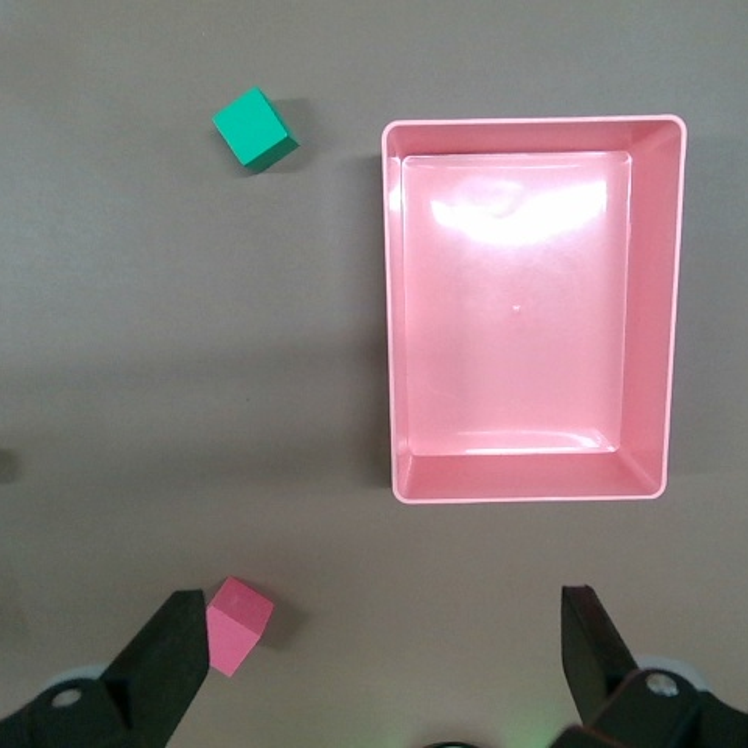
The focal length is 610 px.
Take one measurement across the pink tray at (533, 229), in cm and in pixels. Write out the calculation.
Physical size ≈ 32.4 cm
Edges: (533, 120), (542, 499)
Apparent size = √((542 - 533)² + (499 - 120)²) = 379 px
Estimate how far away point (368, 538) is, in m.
0.649
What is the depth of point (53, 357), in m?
0.612
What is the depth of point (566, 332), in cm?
60.0
